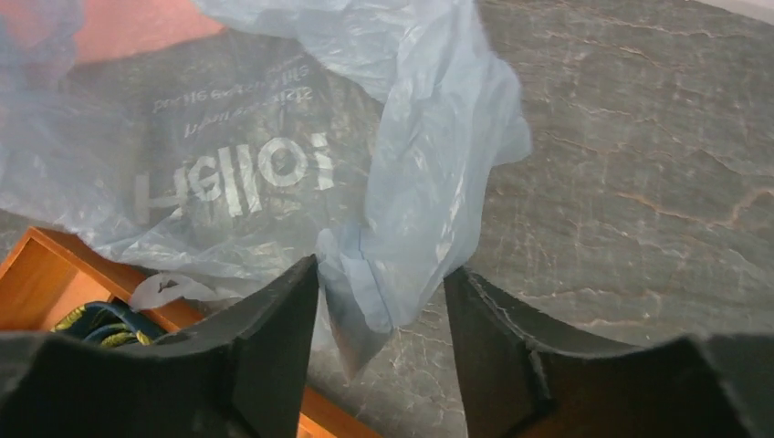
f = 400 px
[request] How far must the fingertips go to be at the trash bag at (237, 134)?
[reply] 231 millimetres
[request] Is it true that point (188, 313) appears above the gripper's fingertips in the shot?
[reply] no
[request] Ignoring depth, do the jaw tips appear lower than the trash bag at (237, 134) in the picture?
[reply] yes
